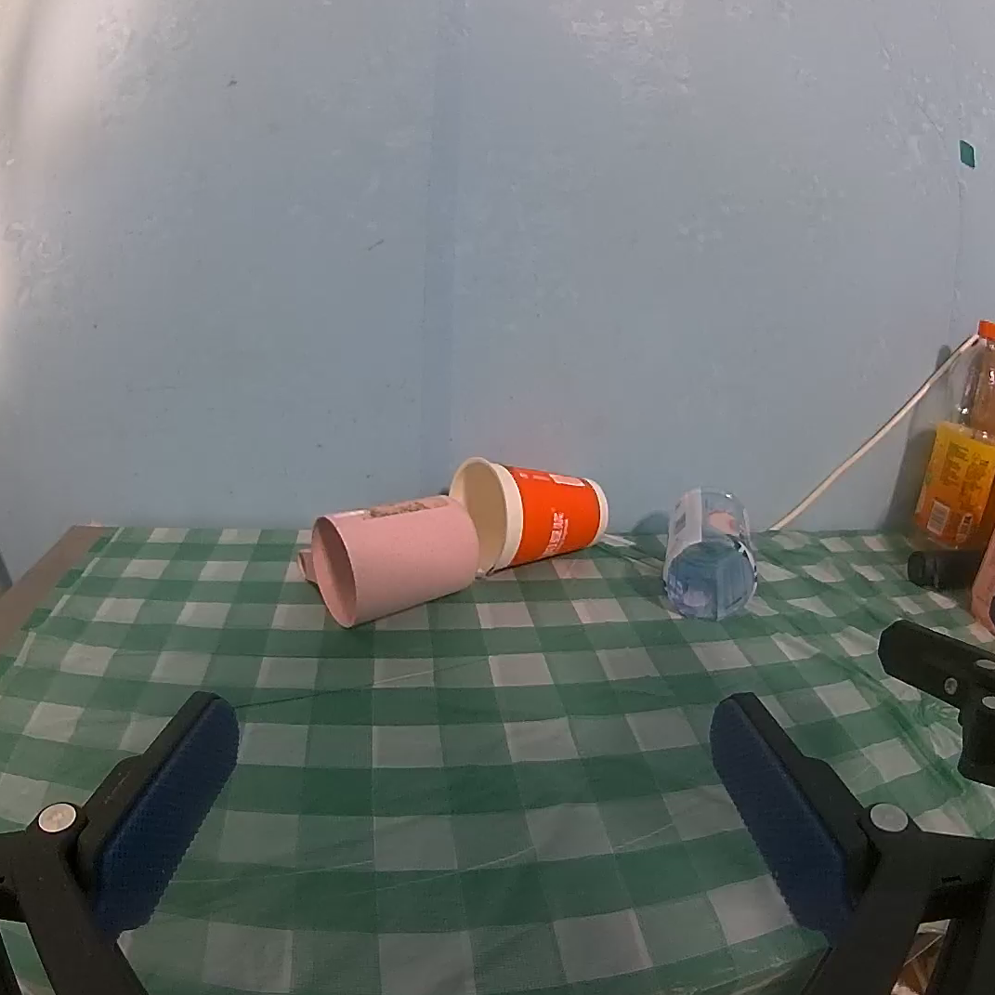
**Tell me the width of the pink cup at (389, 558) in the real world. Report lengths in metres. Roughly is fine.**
It measures about 0.07 m.

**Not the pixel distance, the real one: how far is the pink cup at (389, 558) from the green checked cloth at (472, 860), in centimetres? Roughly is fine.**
About 19 cm.

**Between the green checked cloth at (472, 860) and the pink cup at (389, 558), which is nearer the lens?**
Pretty sure it's the green checked cloth.

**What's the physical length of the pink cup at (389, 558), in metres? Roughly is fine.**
Estimated 0.12 m.

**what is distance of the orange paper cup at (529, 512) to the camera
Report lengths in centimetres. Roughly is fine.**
The depth is 41 cm.

